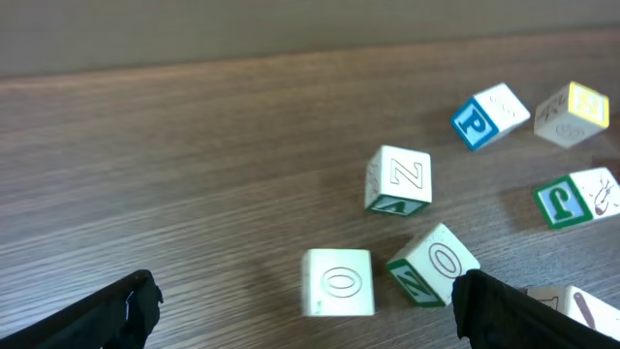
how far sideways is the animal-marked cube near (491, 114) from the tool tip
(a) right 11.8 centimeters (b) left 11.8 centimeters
a
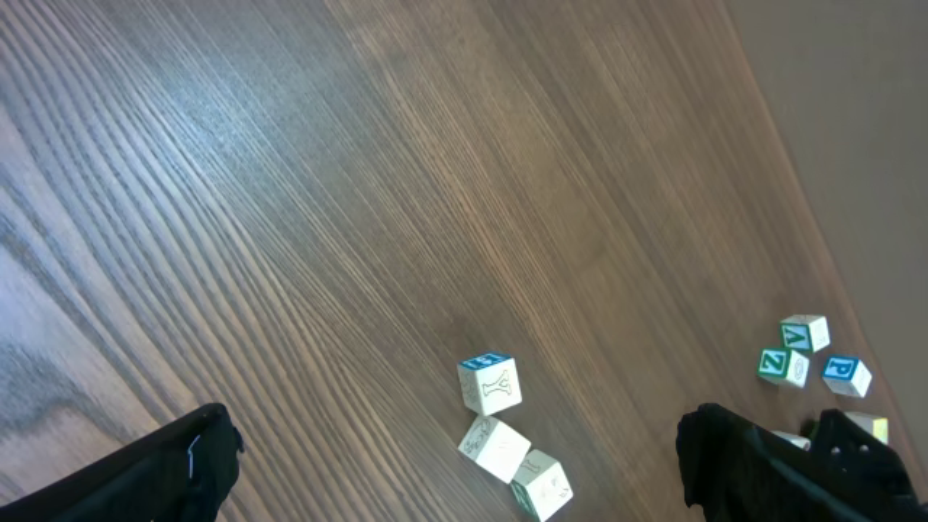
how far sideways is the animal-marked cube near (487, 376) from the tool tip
Right 1.5 centimeters
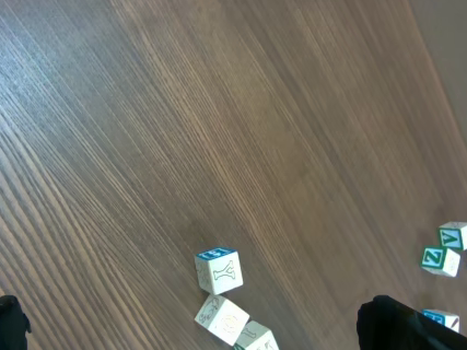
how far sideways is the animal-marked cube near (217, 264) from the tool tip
Right 1.7 centimeters
